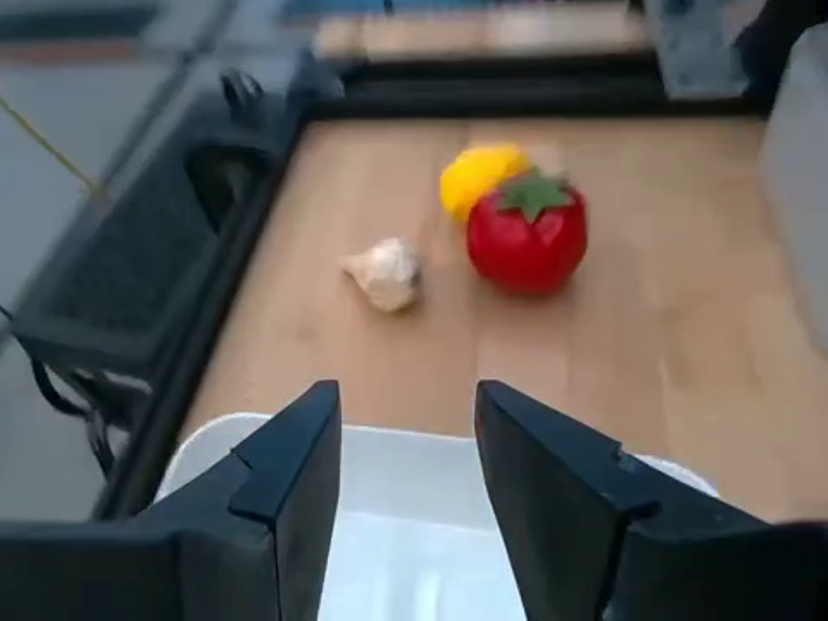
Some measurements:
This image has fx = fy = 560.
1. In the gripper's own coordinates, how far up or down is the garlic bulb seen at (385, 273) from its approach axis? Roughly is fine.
3 cm down
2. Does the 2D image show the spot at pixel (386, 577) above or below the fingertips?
Below
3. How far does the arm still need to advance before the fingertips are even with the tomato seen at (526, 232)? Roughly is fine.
20 cm
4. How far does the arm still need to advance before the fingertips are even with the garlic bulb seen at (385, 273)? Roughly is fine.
22 cm
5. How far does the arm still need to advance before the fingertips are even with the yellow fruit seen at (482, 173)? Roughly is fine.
24 cm
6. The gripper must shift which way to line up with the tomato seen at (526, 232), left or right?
Right
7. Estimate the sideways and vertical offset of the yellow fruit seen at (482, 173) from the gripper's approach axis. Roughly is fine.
6 cm to the right, 2 cm up
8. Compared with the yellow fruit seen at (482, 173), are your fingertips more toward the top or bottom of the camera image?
Bottom
